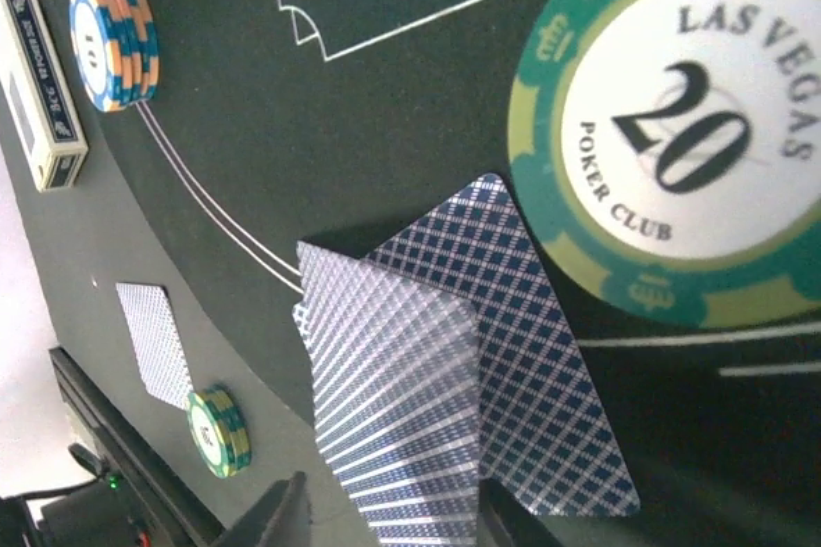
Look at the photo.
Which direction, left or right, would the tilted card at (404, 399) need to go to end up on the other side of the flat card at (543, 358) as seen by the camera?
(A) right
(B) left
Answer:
(A) right
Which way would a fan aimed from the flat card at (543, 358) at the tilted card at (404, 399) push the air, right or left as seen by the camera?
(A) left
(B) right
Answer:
(A) left
